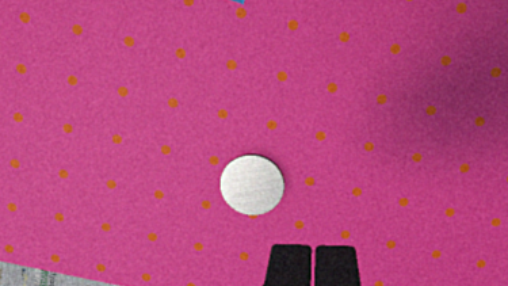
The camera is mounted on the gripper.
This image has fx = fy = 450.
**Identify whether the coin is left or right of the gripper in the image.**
left

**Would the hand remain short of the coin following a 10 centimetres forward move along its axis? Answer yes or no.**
no

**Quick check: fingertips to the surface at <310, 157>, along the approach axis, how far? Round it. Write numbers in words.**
six centimetres

